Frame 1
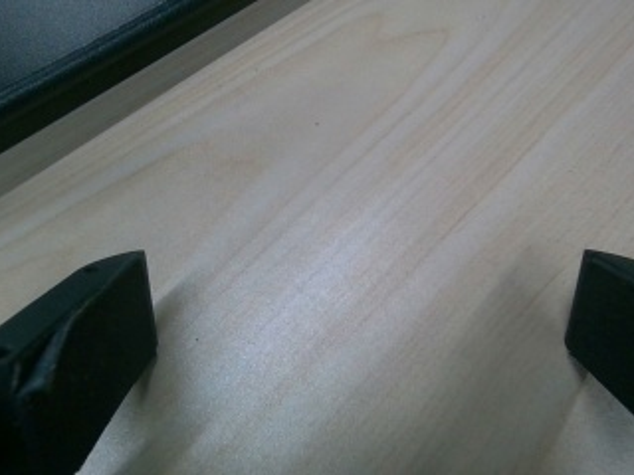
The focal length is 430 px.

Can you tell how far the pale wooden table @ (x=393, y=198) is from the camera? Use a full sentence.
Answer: The camera's distance to the pale wooden table @ (x=393, y=198) comes out to 118 mm.
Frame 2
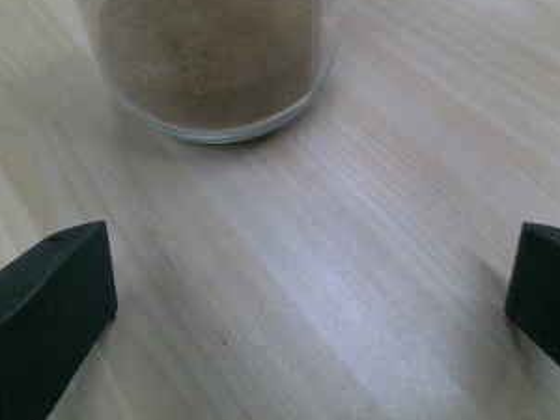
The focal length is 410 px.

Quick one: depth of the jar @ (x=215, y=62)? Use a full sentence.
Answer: The estimated depth of the jar @ (x=215, y=62) from the camera is 104 mm.
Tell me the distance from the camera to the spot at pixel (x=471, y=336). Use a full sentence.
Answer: Looking through the camera, the spot at pixel (x=471, y=336) is about 103 mm away.
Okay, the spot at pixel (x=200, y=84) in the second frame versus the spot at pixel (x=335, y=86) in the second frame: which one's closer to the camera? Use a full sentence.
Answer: Measured from the camera, the closer of the spot at pixel (x=200, y=84) in the second frame and the spot at pixel (x=335, y=86) in the second frame is the spot at pixel (x=200, y=84) in the second frame.
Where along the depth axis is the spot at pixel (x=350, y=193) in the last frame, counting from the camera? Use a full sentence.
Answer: The estimated depth of the spot at pixel (x=350, y=193) in the last frame from the camera is 122 mm.
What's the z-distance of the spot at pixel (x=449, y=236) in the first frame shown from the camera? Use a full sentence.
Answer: The spot at pixel (x=449, y=236) in the first frame shown lies at roughly 112 mm from the camera.
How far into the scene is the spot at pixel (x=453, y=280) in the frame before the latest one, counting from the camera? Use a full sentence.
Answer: The range from the camera to the spot at pixel (x=453, y=280) in the frame before the latest one is 107 mm.
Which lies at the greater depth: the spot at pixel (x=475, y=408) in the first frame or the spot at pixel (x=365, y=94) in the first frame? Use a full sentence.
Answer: Between the spot at pixel (x=475, y=408) in the first frame and the spot at pixel (x=365, y=94) in the first frame, the one lying at greater depth is the spot at pixel (x=365, y=94) in the first frame.
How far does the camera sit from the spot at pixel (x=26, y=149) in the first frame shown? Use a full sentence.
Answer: The spot at pixel (x=26, y=149) in the first frame shown is at a depth of 129 mm.
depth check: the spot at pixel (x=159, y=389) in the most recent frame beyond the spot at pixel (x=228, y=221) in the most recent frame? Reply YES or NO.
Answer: NO
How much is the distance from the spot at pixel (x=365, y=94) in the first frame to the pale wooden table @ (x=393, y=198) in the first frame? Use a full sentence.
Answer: The straight-line distance between the spot at pixel (x=365, y=94) in the first frame and the pale wooden table @ (x=393, y=198) in the first frame is 41 mm.
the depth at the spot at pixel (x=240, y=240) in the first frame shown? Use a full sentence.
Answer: The photo places the spot at pixel (x=240, y=240) in the first frame shown at a depth of 113 mm.
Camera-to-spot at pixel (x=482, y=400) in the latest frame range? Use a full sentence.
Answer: The camera's distance to the spot at pixel (x=482, y=400) in the latest frame comes out to 96 mm.
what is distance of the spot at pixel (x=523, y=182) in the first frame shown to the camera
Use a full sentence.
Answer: The estimated depth of the spot at pixel (x=523, y=182) in the first frame shown from the camera is 121 mm.
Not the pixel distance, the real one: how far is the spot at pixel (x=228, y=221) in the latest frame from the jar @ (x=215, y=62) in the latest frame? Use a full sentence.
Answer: The spot at pixel (x=228, y=221) in the latest frame and the jar @ (x=215, y=62) in the latest frame are 43 mm apart.
